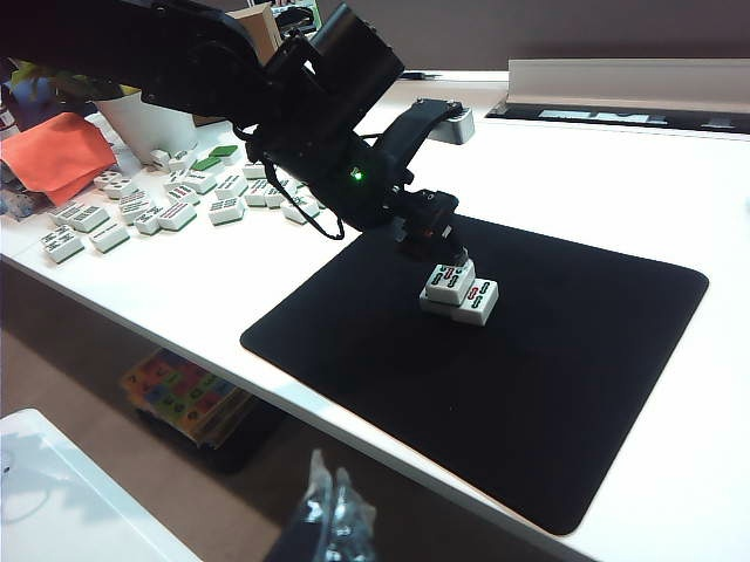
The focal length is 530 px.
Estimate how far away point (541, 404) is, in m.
0.415
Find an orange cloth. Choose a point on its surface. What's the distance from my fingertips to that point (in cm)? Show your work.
Where the fingertips would meet: at (332, 486), depth ≈ 9.6 cm
Orange cloth: at (55, 157), depth ≈ 92.2 cm
Forward = object depth − fingertip depth = 92.2 − 9.6 = 82.6 cm
Right of the fingertips ≈ -55.3 cm
Down from the fingertips ≈ -24.7 cm
Distance = √(forward² + right² + down²) = √(82.6² + (-55.3)² + (-24.7)²) = 102.4 cm
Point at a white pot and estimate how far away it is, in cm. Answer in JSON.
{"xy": [147, 128], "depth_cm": 93.9}
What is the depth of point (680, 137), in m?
0.681
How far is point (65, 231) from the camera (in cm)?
80.9
